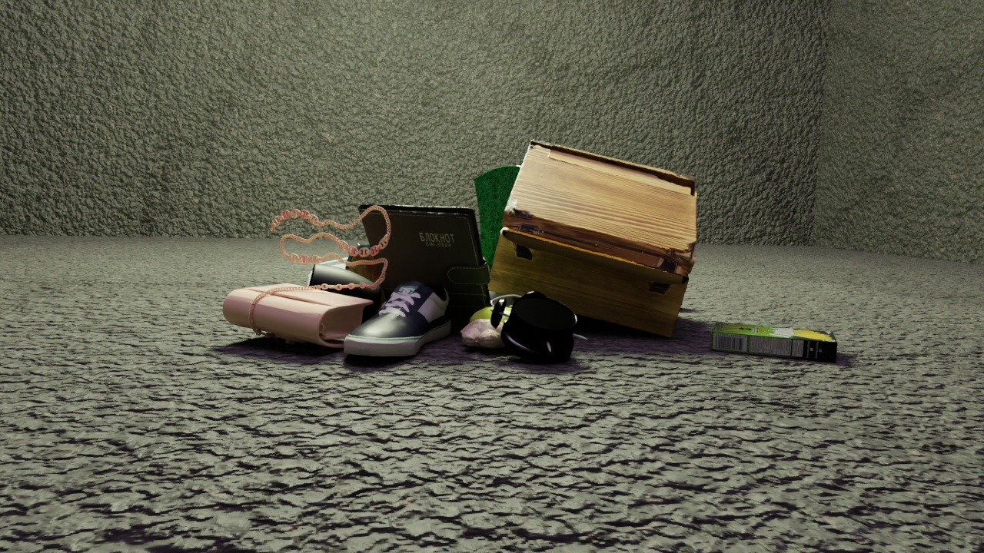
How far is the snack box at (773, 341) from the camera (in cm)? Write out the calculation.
Endpoints: (711, 335), (837, 347)
Actual size ≈ 16.6 cm
Size in the image = √((837 - 711)² + (347 - 335)²) = 127 px
Focal length ≈ 710 px
Distance = focal length × actual size / size in the image = 710 × 16.6 / 127 = 92.8 cm
